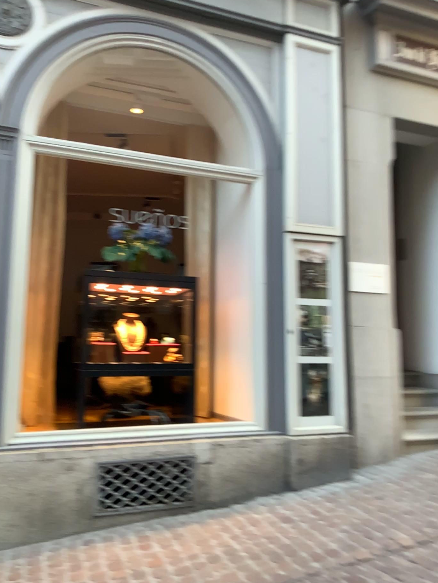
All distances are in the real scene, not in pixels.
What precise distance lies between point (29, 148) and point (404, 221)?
11.0 feet

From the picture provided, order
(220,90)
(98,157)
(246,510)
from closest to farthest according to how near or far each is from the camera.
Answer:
1. (246,510)
2. (98,157)
3. (220,90)

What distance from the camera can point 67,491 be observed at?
3.24 metres

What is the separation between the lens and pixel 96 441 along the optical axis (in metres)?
3.36

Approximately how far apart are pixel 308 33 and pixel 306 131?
0.86m

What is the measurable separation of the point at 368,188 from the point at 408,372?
166 cm

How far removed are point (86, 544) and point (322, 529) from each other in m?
1.42

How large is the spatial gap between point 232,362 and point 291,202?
1415 mm

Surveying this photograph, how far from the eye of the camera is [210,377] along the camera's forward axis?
4406 millimetres

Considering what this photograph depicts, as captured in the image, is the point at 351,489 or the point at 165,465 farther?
the point at 351,489

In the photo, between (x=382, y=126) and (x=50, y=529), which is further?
(x=382, y=126)

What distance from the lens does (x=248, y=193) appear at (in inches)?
165

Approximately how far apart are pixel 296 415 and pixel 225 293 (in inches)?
47.0

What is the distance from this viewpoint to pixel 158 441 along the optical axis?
352cm

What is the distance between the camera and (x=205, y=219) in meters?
4.67

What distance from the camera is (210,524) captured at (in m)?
3.25

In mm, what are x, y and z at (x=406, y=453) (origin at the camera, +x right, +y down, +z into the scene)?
(1619, 1398, 4382)

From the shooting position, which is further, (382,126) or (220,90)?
(382,126)

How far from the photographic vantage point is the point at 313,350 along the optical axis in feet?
13.9

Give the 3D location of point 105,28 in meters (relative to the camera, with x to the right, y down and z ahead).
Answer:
(-0.85, -1.96, 3.74)

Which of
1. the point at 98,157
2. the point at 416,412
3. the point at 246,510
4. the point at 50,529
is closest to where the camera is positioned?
the point at 50,529

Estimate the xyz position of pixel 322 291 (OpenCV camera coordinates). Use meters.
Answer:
(0.89, 0.00, 4.30)

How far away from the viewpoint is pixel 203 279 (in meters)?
4.48
